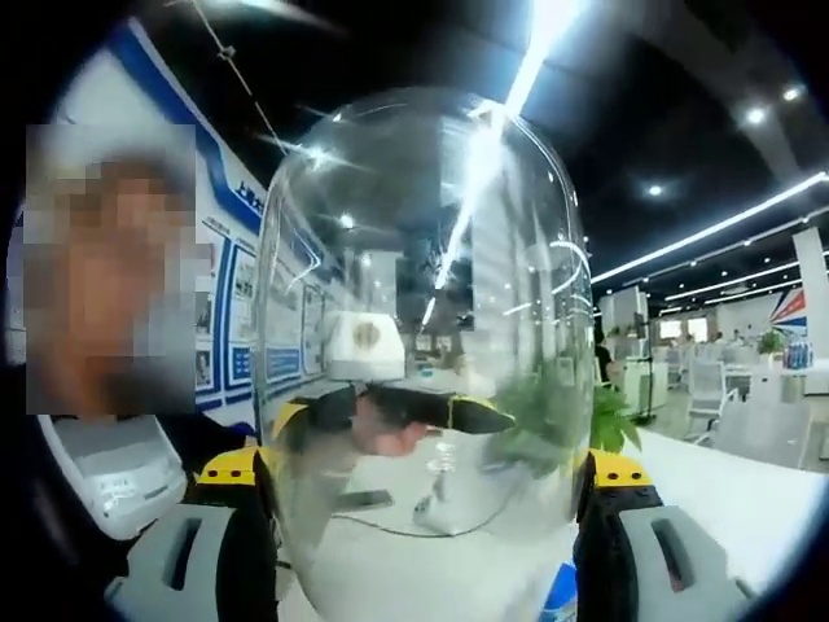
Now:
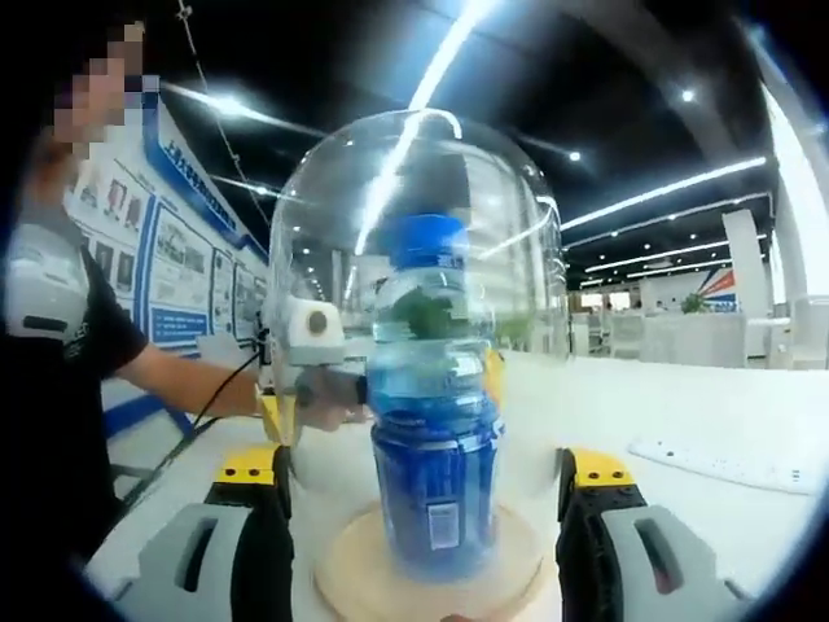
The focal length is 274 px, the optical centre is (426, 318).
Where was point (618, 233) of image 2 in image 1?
[697, 262]
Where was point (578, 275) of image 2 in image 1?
[658, 303]
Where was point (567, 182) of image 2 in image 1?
[649, 215]
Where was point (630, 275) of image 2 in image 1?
[707, 301]
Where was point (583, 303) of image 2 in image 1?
[662, 333]
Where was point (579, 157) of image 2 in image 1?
[659, 190]
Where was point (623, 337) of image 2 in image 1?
[702, 386]
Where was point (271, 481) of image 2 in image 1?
on the gripper
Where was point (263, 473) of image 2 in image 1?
on the gripper
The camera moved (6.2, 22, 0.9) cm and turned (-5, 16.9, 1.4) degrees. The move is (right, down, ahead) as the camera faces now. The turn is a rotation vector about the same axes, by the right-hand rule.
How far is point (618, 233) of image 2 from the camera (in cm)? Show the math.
Match in image 1: (697, 262)
Lens distortion: too large to triangulate
Depth ~ 379.2 cm
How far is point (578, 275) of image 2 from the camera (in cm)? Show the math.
Match in image 1: (658, 303)
Lens distortion: too large to triangulate
Depth ~ 503.6 cm
